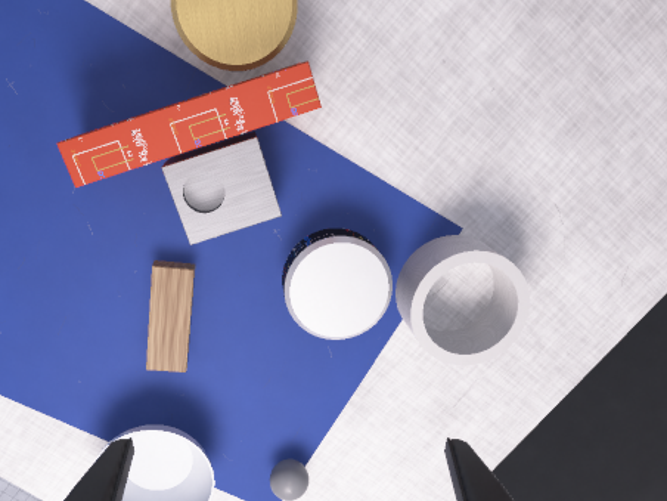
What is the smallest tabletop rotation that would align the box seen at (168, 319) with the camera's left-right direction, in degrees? 82°
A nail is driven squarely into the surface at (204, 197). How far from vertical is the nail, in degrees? 0°
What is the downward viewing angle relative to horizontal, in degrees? 72°
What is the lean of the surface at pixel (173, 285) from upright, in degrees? 90°
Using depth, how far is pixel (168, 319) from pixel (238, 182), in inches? 5.1 inches
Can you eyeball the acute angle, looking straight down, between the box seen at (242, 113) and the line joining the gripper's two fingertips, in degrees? 18°
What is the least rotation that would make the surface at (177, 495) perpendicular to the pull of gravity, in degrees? 49°
